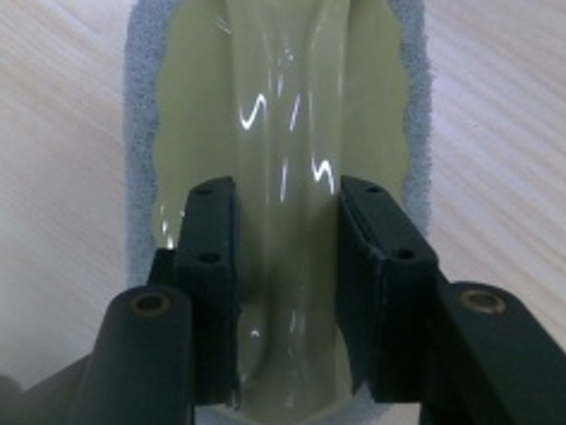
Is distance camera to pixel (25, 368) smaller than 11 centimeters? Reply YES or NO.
NO
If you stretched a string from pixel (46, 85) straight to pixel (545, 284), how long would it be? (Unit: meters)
0.224 meters
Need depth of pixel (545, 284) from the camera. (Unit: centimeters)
23.1 centimeters
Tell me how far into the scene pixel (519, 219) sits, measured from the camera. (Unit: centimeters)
22.5 centimeters
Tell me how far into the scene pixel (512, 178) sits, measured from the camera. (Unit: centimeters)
22.2 centimeters
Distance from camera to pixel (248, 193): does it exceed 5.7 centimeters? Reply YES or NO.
YES
